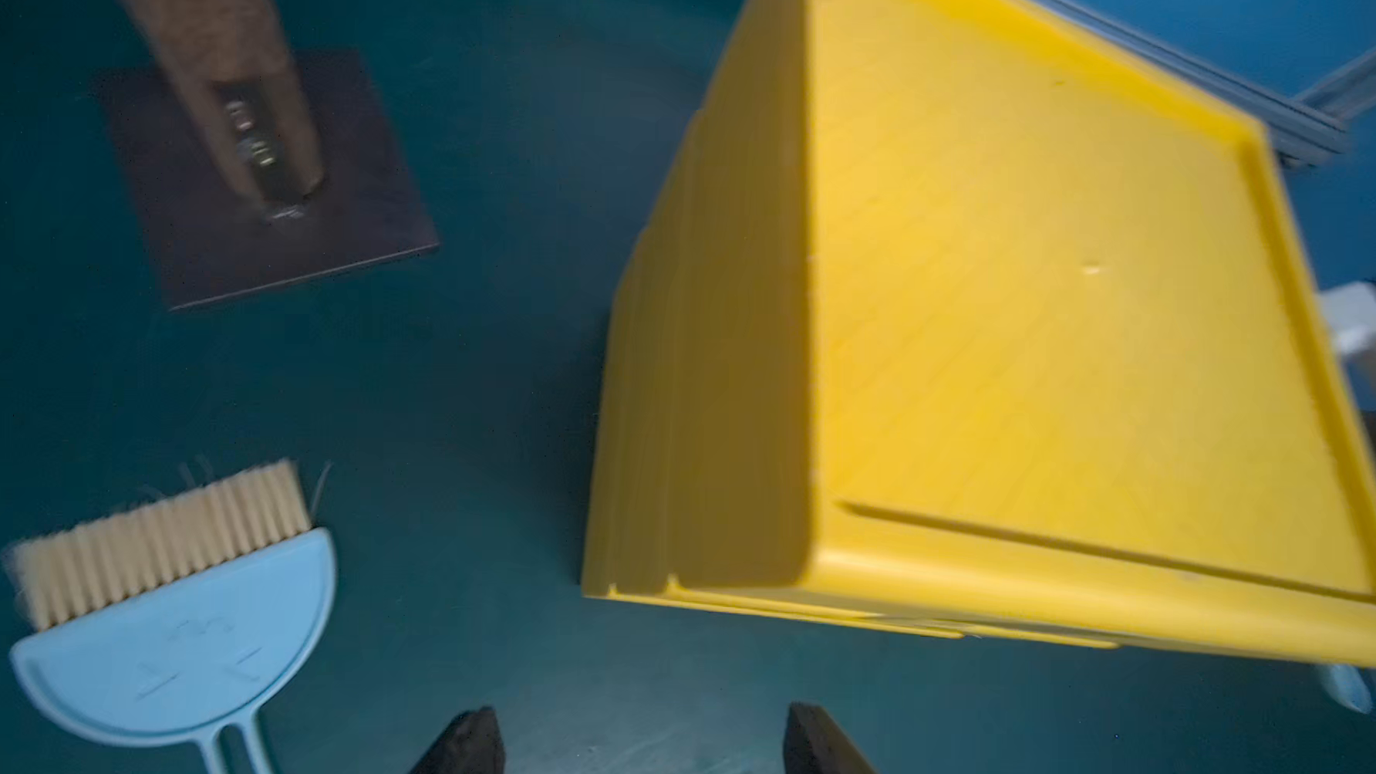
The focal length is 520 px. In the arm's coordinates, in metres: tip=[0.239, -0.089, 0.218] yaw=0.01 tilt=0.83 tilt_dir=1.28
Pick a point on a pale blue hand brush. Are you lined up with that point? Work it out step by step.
Pale blue hand brush: at (170, 625)
Where the gripper would land if it went straight down: (532, 621)
Offset right in the image ~ -0.163 m
Offset up in the image ~ 0.003 m
Image right, in the arm's axes = (cos(yaw), sin(yaw)) = (cos(0.01), sin(0.01)) = (1.000, 0.010)
Image up, in the arm's axes = (-sin(yaw), cos(yaw)) = (-0.010, 1.000)
Move = offset right * image right + offset up * image up = -0.163 * (1.000, 0.010) + 0.003 * (-0.010, 1.000) = (-0.163, 0.001) m
Target = tip + move = (0.239, -0.089) + (-0.163, 0.001) = (0.076, -0.088) m
Length of the move = sqrt((-0.163)**2 + 0.001**2) = 0.163 m
Lined up (within 0.02 m)? 0.163 >= 0.02, so no
